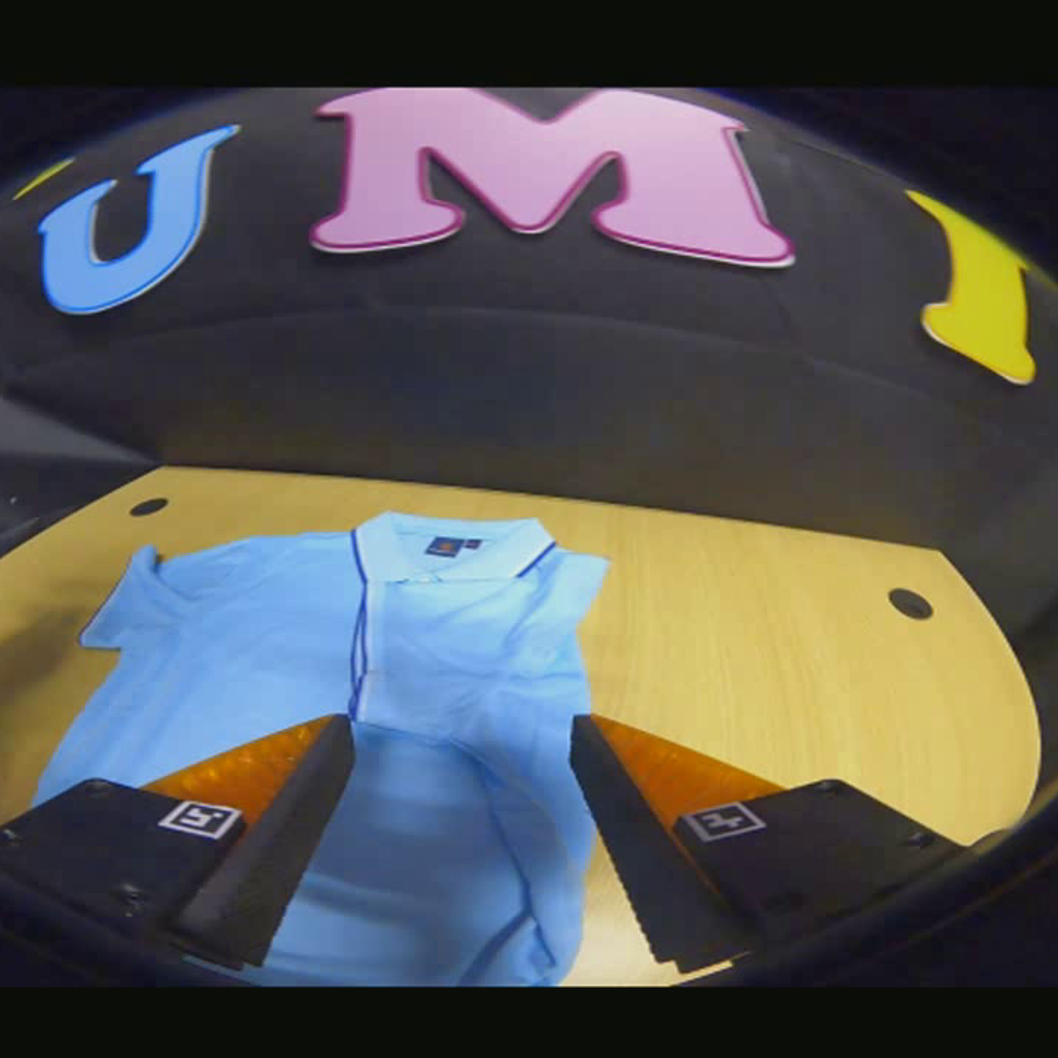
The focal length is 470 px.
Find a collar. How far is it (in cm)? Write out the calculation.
Pixel: (503, 560)
Opposite edges: (354, 545), (543, 555)
Span in the image = √((543 - 354)² + (555 - 545)²) = 189 px
Actual span ≈ 16.6 cm
Depth = focal length × actual span / span in the image = 470 × 16.6 / 189 = 41.3 cm
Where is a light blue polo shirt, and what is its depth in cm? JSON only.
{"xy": [393, 622], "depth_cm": 31.7}
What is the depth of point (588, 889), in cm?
15.3
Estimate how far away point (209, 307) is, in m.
0.380
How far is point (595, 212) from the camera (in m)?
0.252
